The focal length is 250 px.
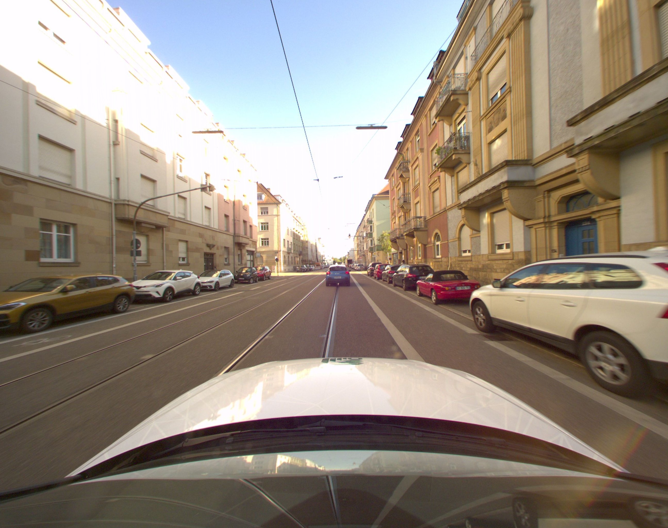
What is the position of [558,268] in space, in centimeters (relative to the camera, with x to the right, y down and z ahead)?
(346, 9, 393)

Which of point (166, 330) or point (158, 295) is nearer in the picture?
point (166, 330)

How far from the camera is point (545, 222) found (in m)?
8.93

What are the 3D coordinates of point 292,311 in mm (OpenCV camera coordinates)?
(-1517, 1575, 8210)

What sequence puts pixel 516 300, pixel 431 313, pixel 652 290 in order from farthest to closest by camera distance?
pixel 431 313 → pixel 516 300 → pixel 652 290

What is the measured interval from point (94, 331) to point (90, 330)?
0.27 metres

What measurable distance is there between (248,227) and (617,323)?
33.3 m

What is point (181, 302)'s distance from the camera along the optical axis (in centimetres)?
1191

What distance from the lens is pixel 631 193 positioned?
6137 millimetres

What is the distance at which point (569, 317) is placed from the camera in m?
3.51

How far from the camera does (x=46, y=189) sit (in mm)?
10731

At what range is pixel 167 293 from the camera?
12343 millimetres

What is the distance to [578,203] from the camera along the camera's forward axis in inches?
345

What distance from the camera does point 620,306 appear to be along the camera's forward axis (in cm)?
289

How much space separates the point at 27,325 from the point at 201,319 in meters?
4.39

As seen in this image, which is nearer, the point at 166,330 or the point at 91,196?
the point at 166,330

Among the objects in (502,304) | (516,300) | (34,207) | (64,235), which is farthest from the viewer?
(64,235)

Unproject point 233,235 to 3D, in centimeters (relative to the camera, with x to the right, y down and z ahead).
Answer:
(-1225, -310, 2917)

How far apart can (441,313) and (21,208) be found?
1625 cm

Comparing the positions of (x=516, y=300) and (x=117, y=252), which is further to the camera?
(x=117, y=252)

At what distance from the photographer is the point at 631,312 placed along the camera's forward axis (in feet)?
9.11

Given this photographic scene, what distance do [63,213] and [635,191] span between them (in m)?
20.4

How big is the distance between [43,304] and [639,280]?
12826 mm
